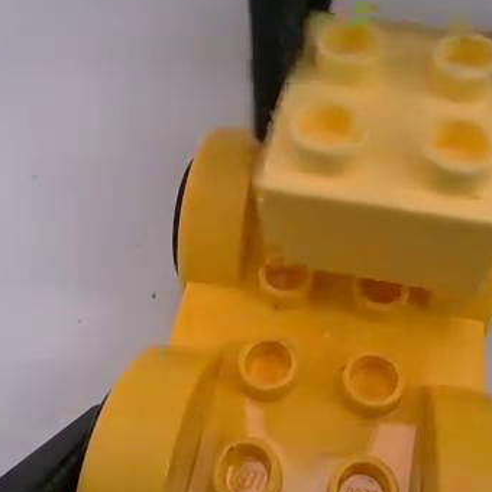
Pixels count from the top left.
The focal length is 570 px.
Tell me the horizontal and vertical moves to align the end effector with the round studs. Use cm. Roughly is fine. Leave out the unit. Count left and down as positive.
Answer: 0, -2
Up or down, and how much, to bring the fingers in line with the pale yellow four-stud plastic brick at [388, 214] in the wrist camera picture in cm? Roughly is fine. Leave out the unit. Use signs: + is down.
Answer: -4
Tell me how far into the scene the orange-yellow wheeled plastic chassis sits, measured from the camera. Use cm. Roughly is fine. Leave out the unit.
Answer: 9
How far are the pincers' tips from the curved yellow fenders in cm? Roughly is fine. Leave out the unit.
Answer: 4
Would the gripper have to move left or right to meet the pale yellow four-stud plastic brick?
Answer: right
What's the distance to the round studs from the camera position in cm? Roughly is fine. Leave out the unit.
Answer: 10
